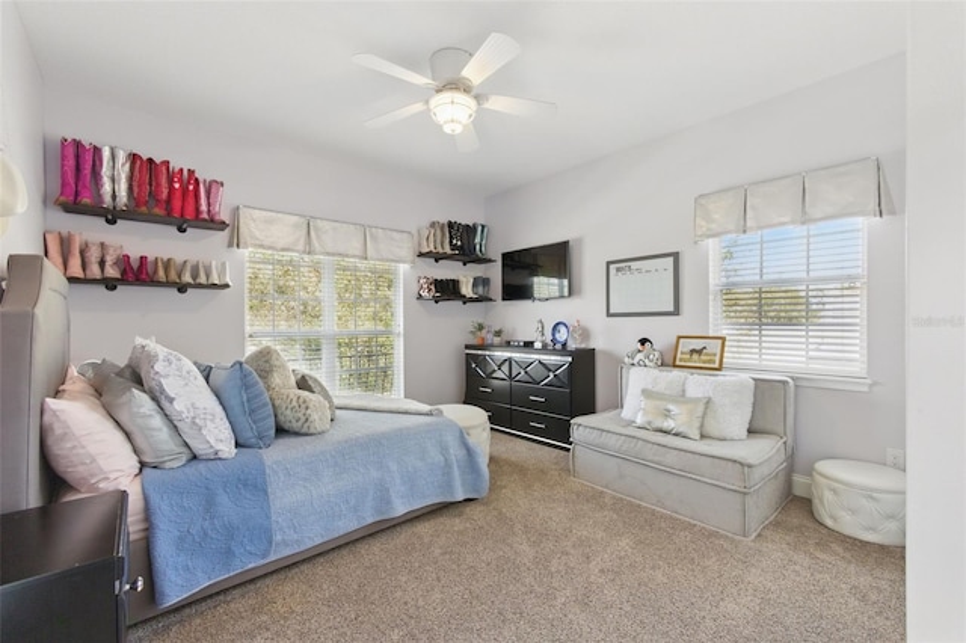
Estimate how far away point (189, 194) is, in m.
3.270
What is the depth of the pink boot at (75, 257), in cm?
283.7
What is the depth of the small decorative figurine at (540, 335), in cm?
464.8
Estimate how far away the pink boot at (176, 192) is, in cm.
320.9
